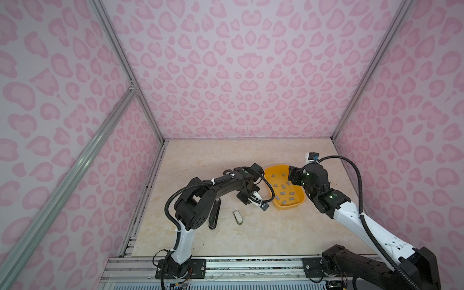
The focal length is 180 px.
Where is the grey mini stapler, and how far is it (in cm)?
(237, 215), 86.0 cm
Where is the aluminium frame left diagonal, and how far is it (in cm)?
(133, 90), 91.5 cm
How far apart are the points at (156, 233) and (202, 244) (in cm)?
22.9
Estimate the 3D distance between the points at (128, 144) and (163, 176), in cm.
25.4
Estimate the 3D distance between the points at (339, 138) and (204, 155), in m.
0.91
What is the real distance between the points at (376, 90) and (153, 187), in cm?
127.7
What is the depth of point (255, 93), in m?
1.02
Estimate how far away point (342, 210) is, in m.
0.53
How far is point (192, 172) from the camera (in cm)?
106.9
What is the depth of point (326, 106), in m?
1.09
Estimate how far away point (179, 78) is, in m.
0.95
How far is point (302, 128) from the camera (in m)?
1.22
